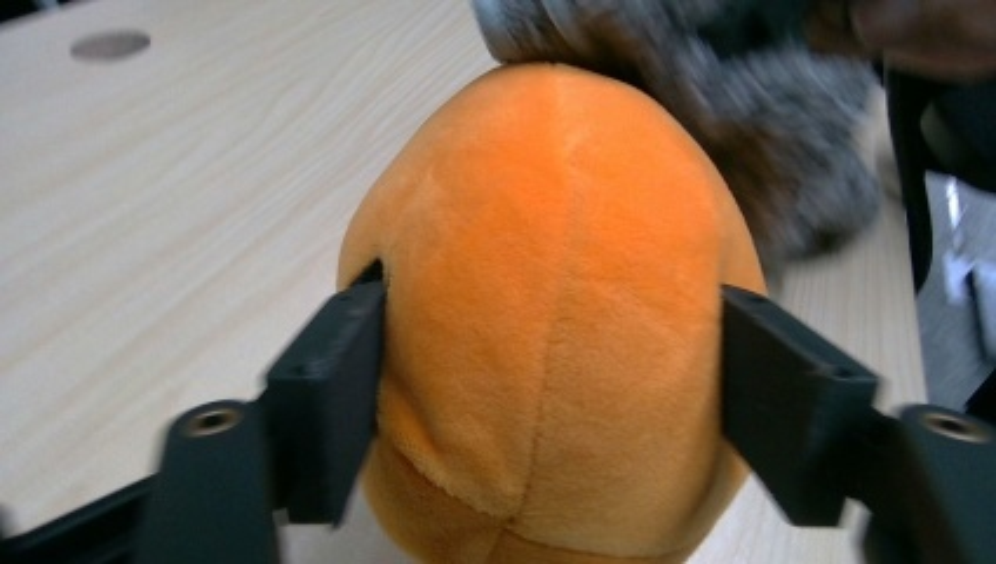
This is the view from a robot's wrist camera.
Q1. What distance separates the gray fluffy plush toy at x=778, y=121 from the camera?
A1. about 13.1 centimeters

